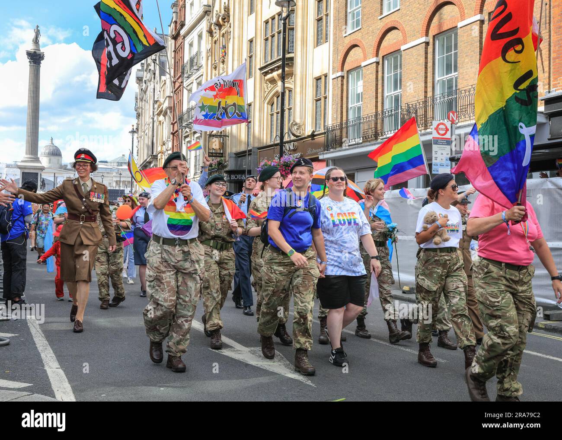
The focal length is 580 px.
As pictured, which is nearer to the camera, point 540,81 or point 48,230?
point 540,81

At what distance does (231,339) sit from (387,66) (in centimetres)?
1702

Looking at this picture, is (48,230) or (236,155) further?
(236,155)

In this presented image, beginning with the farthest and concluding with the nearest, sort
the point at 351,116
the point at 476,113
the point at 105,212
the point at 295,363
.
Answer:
the point at 351,116, the point at 105,212, the point at 295,363, the point at 476,113

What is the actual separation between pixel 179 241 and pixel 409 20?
56.4 feet

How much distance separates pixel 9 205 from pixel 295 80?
69.9 feet

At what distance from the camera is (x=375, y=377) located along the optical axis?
5418 millimetres

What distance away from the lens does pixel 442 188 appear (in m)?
6.13

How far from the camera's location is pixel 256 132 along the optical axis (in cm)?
3319

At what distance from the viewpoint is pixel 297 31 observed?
2784 cm

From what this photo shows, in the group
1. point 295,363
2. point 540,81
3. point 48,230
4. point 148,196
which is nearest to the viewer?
point 295,363

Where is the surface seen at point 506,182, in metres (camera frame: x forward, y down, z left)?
(4.14, -0.27, -1.61)

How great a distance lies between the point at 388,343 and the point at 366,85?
17184 mm

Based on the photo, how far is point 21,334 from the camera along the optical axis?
7.14 m

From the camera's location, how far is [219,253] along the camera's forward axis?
7.12 m

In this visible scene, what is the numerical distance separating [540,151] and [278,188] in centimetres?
875

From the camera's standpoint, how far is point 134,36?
849cm

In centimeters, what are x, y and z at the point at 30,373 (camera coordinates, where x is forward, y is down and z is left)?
(525, 139, 226)

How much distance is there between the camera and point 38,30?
199ft

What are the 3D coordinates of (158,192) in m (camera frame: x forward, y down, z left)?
(5.72, -0.27, 1.20)

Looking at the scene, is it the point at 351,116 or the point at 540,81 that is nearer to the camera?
the point at 540,81

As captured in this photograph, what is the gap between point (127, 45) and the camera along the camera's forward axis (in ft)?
27.9
